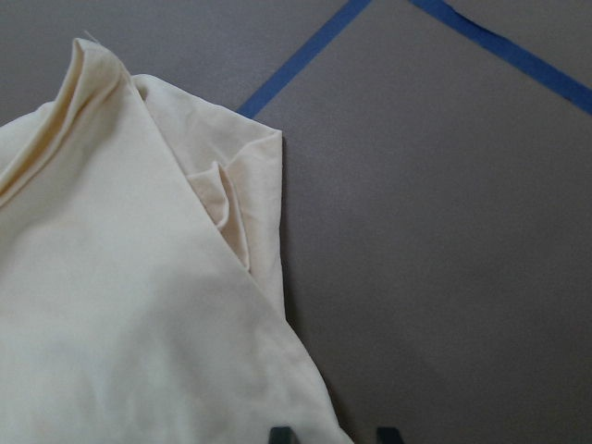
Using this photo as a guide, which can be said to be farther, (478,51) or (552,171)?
(478,51)

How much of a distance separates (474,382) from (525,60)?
0.473 ft

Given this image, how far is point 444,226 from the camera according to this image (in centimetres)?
18.4

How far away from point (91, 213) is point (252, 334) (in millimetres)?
103

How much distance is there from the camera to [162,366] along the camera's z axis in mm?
180

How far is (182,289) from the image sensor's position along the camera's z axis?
0.606ft

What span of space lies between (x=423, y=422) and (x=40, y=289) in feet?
0.601

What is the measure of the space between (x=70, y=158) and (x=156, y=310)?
99 millimetres

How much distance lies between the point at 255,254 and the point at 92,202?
0.090 meters

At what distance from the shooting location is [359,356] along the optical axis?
177mm

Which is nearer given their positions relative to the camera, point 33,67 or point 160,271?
point 160,271

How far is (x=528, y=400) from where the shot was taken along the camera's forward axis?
0.522 feet

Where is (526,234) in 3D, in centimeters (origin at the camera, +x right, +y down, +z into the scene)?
(9.4, 0.6, 17.5)

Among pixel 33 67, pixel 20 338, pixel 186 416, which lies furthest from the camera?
pixel 33 67

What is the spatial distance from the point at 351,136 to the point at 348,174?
0.020 meters

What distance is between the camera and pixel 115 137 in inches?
8.82

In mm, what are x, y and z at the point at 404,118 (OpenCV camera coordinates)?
(51, -48, 202)

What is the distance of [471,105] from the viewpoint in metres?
0.196

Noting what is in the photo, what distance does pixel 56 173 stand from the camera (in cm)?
22.1

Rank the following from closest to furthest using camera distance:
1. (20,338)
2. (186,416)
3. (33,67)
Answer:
(186,416), (20,338), (33,67)

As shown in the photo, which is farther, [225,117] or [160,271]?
[225,117]

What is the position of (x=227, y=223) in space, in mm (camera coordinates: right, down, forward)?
(-32, 1, 197)

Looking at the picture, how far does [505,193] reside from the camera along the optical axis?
0.597 ft
